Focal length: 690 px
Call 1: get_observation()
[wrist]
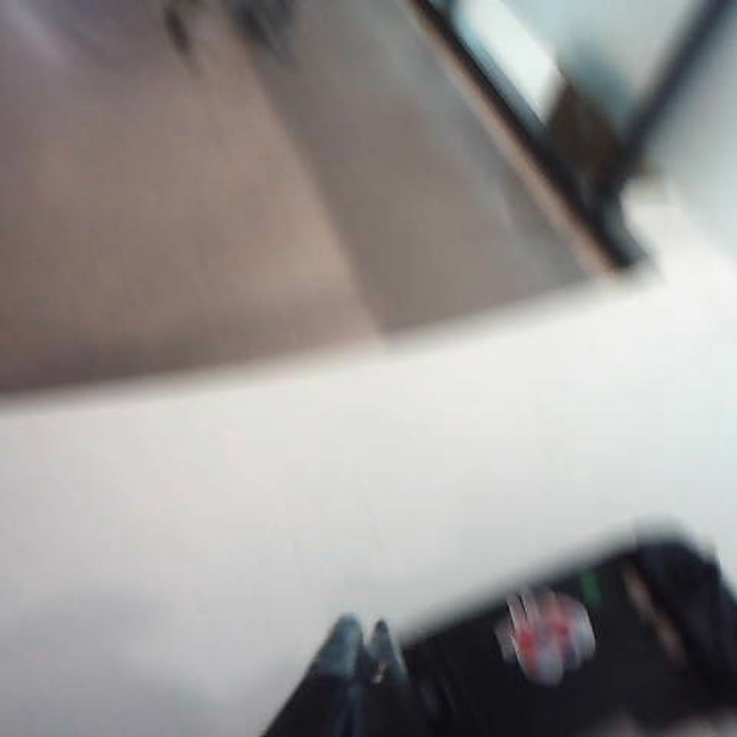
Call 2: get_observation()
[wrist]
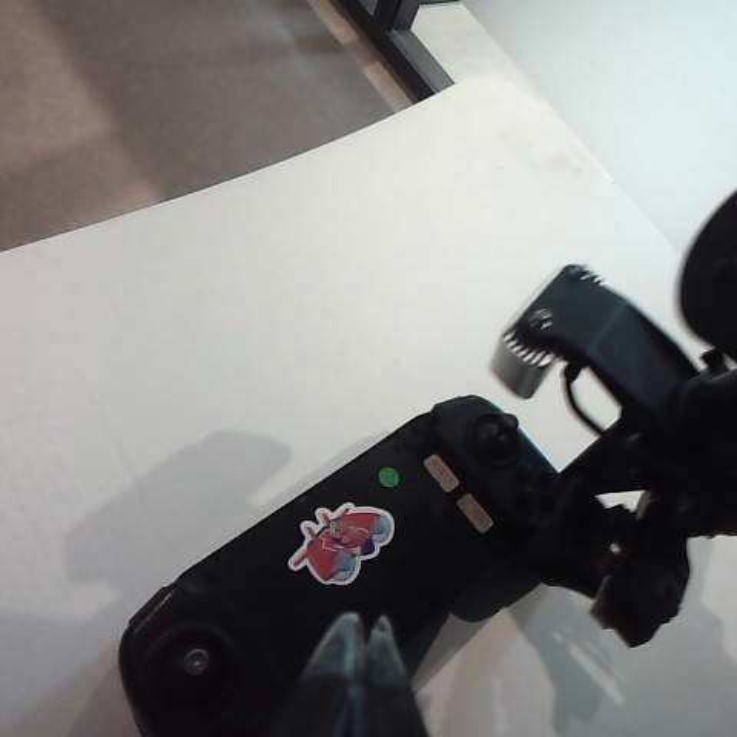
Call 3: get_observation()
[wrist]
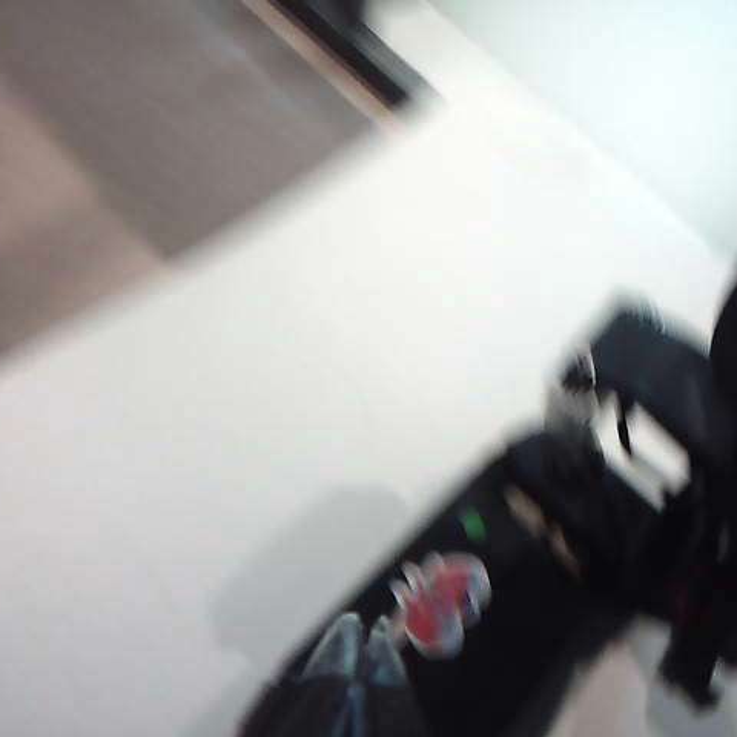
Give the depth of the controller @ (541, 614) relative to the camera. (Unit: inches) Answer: 12.4
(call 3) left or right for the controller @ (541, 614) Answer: right
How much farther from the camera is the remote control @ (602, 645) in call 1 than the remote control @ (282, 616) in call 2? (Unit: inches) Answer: 2.7
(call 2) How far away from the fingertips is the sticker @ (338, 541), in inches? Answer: 9.1
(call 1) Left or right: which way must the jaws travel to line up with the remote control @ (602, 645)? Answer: right
